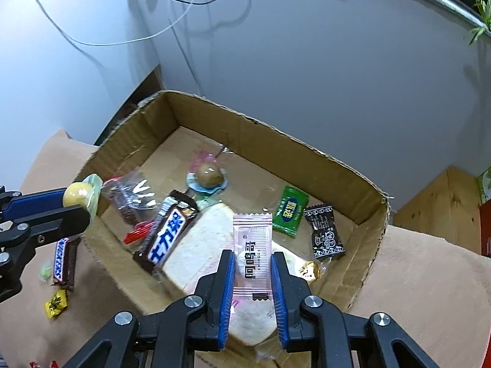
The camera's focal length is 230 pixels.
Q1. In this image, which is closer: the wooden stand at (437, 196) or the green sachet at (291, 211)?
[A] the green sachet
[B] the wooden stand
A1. [A]

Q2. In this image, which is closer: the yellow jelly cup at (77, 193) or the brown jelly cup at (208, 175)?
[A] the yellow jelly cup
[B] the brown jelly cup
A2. [A]

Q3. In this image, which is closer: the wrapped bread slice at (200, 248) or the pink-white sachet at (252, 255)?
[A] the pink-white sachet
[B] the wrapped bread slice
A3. [A]

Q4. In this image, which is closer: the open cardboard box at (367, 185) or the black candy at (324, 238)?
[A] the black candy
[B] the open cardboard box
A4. [B]

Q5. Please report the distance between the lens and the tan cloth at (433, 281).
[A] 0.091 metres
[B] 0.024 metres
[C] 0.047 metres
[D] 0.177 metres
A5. [D]

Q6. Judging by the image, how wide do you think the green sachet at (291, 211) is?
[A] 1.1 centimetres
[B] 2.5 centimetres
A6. [B]

